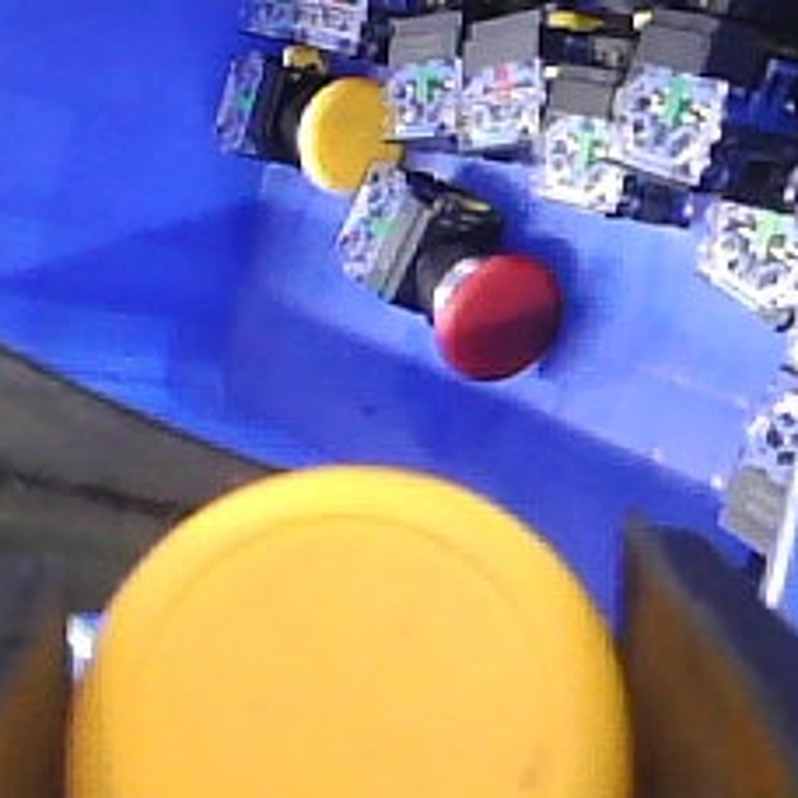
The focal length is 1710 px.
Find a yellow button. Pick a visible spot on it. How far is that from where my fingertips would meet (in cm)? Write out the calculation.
Where the fingertips would meet: at (345, 675), depth ≈ 11.7 cm
Yellow button: at (348, 778), depth ≈ 10.2 cm
Ahead = object depth − fingertip depth = 10.2 − 11.7 = -1.5 cm
Right of the fingertips ≈ 0.0 cm
Down from the fingertips ≈ 0.2 cm
Total distance = √(ahead² + right² + down²) = √((-1.5)² + 0.0² + 0.2²) = 1.5 cm
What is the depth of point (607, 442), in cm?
42.5
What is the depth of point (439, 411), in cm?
48.1
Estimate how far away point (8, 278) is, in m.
0.565
